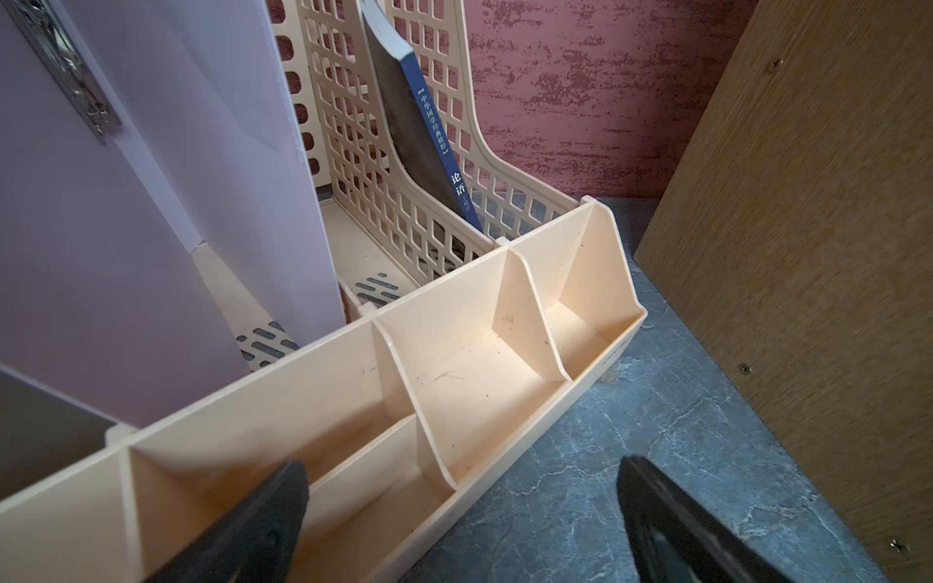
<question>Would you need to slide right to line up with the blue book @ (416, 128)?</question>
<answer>no</answer>
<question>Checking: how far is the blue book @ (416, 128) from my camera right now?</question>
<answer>approx. 6.6 inches</answer>
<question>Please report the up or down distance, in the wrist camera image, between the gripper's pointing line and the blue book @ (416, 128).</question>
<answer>up: 3.2 inches</answer>
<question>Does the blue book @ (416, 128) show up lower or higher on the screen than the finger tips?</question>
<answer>higher</answer>
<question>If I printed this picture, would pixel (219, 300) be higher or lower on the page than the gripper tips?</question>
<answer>higher</answer>
